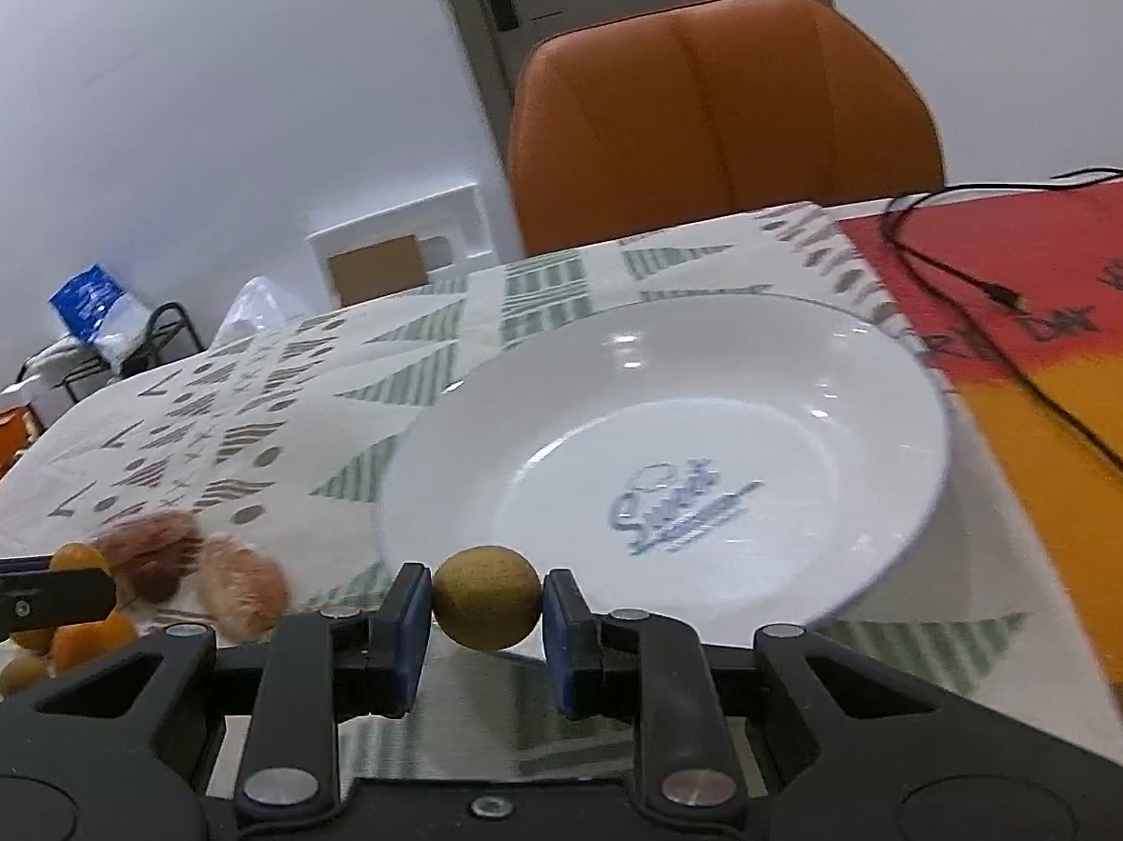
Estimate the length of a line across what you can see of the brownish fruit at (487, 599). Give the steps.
Actual span: about 2.0 cm
Edges: (487, 546), (487, 651)
Apparent span = 651 - 546 = 105 px
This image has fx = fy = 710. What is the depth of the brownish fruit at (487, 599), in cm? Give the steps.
Distance = focal length * actual span / apparent span = 710 * 2.0 / 105 = 13.5 cm
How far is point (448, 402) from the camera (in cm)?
30.8
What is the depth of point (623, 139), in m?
0.70
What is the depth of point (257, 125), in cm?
164.8
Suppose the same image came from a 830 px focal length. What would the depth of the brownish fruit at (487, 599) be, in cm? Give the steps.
Distance = focal length * actual span / apparent span = 830 * 2.0 / 105 = 15.8 cm
